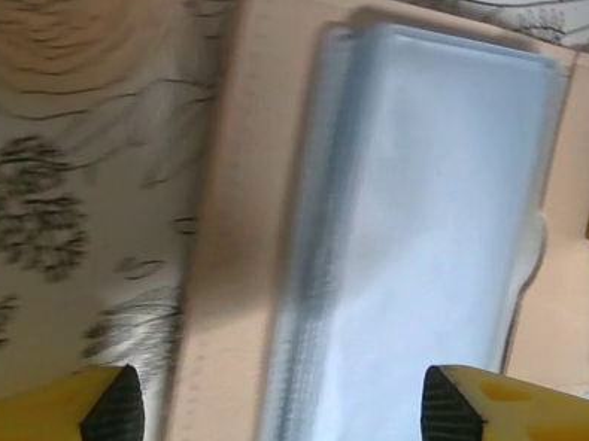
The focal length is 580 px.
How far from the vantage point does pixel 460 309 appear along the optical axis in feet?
0.441

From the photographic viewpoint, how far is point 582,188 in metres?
0.165

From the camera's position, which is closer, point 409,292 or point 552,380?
point 409,292

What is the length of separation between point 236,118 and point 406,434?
0.278 ft

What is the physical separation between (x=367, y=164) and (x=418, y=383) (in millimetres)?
56

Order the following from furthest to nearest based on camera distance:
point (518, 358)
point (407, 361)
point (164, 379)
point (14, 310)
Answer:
point (518, 358)
point (407, 361)
point (164, 379)
point (14, 310)

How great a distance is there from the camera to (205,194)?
0.325 feet

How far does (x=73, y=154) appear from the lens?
3.31 inches

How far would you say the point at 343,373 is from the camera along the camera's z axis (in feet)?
0.397

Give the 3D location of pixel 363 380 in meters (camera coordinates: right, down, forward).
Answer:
(0.014, 0.033, 0.124)

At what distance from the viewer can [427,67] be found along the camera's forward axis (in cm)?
10.8

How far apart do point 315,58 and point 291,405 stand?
0.069 metres

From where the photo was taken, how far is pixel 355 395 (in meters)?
0.125

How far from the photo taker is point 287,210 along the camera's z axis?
0.358 feet

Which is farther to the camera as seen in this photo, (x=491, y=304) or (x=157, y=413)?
(x=491, y=304)

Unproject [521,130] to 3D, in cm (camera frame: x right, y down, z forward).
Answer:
(4.9, -2.0, 12.7)

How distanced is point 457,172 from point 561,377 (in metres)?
0.106

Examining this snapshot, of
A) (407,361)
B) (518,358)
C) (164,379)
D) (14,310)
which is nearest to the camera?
(14,310)

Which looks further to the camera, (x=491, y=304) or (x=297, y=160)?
(x=491, y=304)

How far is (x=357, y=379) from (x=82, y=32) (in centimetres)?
8.5

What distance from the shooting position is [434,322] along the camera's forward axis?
0.131 meters

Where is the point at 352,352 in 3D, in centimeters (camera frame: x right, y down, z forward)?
(1.2, 2.7, 12.0)
